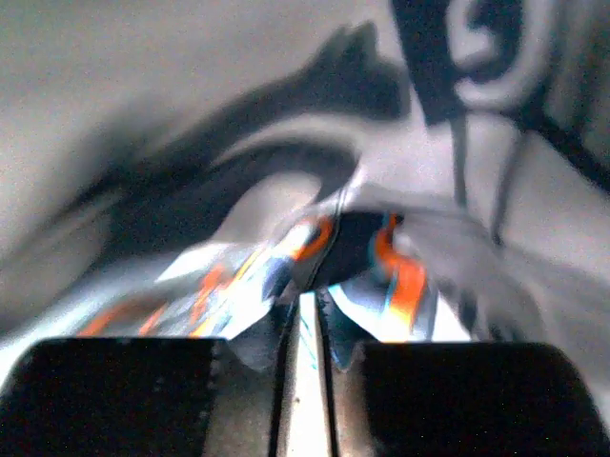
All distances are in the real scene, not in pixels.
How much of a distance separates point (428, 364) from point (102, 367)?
0.097ft

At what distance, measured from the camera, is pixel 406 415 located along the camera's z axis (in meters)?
0.032

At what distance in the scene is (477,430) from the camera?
0.103 feet

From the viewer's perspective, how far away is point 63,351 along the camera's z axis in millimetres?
32

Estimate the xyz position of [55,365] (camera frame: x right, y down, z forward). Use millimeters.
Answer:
(-23, 12, 32)

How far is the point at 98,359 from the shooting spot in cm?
3.3

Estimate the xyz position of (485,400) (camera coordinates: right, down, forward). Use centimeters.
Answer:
(1.5, 1.5, 3.2)

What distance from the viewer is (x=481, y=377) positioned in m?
0.033

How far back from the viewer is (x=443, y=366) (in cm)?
3.4

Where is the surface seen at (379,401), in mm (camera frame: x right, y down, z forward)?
(5, 15, 33)

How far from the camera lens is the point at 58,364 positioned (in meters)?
0.032

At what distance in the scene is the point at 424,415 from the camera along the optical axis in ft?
0.106

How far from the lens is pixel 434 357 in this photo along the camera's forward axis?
3.4 cm
